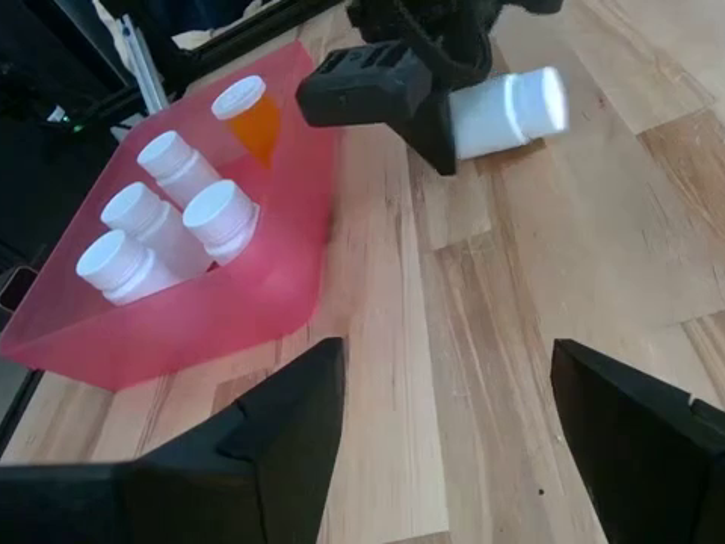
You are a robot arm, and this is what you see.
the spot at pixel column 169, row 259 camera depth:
0.332 m
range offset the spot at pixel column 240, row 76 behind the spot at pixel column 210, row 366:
0.116 m
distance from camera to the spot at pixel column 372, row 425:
0.224 m
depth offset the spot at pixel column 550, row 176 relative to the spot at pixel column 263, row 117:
-0.114 m
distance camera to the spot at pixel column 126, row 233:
0.313 m
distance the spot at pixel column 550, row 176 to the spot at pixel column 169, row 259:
0.244 m
